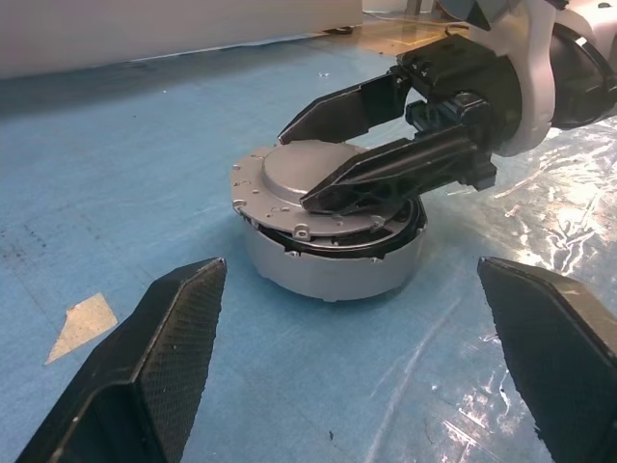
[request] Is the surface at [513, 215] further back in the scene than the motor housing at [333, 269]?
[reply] yes
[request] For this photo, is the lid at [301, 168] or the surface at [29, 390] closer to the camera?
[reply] surface at [29, 390]
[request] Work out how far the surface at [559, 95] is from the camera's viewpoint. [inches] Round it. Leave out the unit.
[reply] 7
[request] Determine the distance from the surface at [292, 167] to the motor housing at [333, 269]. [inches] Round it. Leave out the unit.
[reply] 2
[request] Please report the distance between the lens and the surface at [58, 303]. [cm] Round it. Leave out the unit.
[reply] 17
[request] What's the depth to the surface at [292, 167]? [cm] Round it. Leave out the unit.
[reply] 19
